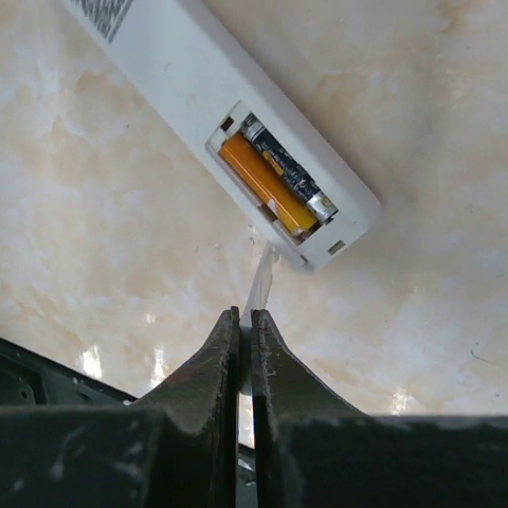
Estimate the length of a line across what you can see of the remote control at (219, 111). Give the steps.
True size ≈ 3.8 cm
Edge pixels: (185, 142), (264, 72)
Apparent size = sqrt((264 - 185)^2 + (142 - 72)^2) = 106 px
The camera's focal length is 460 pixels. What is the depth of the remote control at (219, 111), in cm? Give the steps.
Depth = focal length * true size / apparent size = 460 * 3.8 / 106 = 16.5 cm
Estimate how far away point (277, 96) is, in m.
0.153
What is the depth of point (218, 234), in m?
0.204
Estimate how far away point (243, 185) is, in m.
0.167
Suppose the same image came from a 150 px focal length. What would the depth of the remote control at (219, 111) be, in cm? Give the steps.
Depth = focal length * true size / apparent size = 150 * 3.8 / 106 = 5.4 cm
